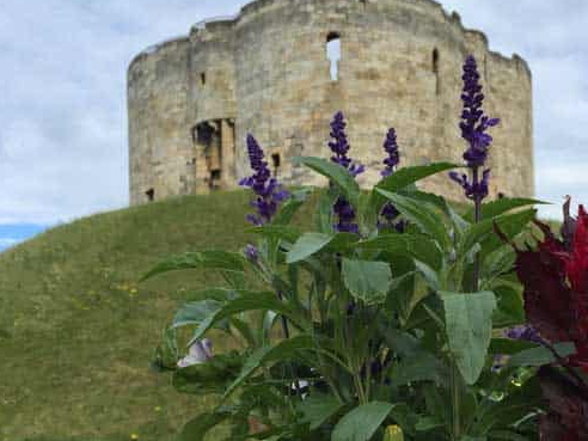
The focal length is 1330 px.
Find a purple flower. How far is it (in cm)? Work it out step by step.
Position in the image: (473, 135)
Opposite edges: (471, 54), (477, 204)
Size in pixels = √((477 - 471)² + (204 - 54)²) = 150 px
Physical size ≈ 10.7 cm
Depth = focal length · physical size / size in pixels = 1330 · 10.7 / 150 = 94.9 cm
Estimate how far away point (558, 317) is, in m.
0.75
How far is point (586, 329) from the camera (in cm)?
72.3
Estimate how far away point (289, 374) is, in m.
1.01
